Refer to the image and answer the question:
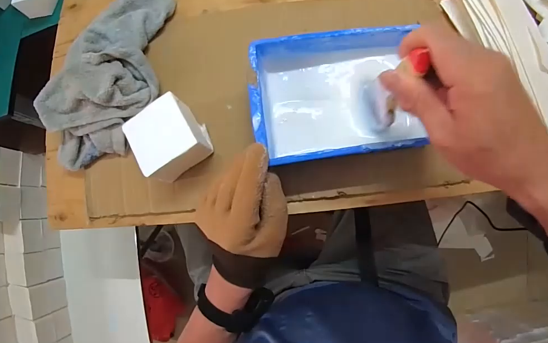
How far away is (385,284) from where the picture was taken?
49.9cm

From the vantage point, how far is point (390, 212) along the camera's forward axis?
55.3cm

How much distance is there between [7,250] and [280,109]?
0.640 m

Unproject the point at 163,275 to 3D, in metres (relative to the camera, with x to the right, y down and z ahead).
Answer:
(-0.374, 0.341, 1.072)

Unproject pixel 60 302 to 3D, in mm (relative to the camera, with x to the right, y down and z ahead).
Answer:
(-501, 297, 644)

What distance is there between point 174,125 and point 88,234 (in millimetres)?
456

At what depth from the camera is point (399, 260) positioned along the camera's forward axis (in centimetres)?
51.5

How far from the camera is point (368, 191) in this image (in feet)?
1.264

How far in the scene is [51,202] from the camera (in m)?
0.425

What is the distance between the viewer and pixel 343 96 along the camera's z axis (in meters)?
0.371

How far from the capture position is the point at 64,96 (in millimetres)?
370

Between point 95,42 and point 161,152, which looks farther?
point 95,42

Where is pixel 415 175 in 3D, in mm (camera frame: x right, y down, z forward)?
(161, 4, 371)

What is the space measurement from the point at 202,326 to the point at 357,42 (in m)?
0.383

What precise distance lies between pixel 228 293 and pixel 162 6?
384 millimetres

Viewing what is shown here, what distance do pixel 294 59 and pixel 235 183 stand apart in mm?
150

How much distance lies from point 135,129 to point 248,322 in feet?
0.931

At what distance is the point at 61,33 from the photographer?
44.8 centimetres

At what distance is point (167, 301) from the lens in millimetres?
1052

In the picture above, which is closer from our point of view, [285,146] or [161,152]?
[161,152]
